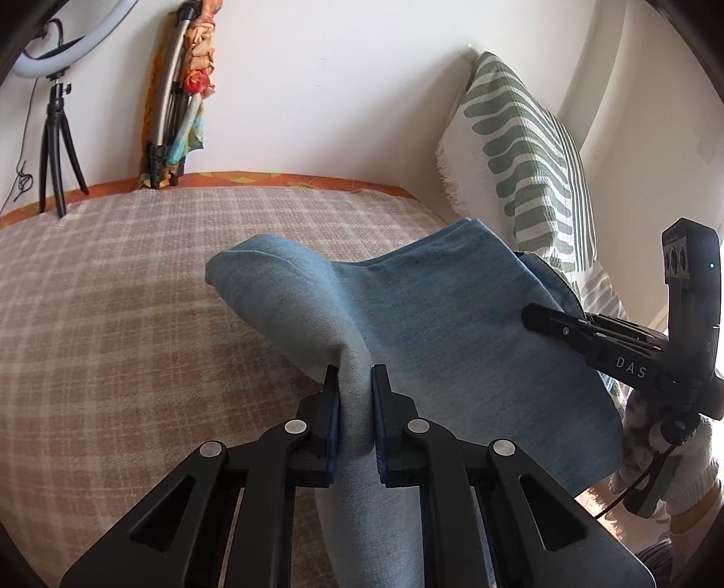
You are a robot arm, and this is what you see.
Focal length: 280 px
The depth of the spot at pixel column 326, row 79 minus the depth of the spot at pixel column 510, row 367 comes out to 17.5 cm.
Looking through the camera, the spot at pixel column 467, row 467 is about 6.3 cm away.
The range from the camera to the spot at pixel column 556, row 256 is 39.4 cm.
Weighing the spot at pixel column 127, row 228 against the spot at pixel column 548, row 341 for camera distance, the nearer is the spot at pixel column 548, row 341.
